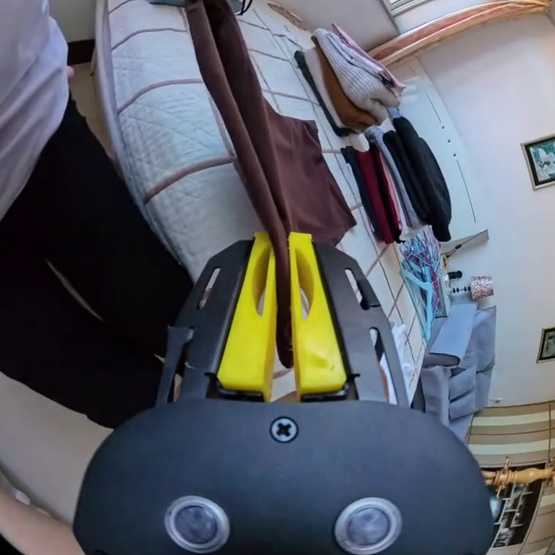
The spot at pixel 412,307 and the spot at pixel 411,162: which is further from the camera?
the spot at pixel 412,307

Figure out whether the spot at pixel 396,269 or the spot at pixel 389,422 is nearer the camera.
the spot at pixel 389,422

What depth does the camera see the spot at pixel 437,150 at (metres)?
1.885 m

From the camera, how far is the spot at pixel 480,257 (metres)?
2.155 m

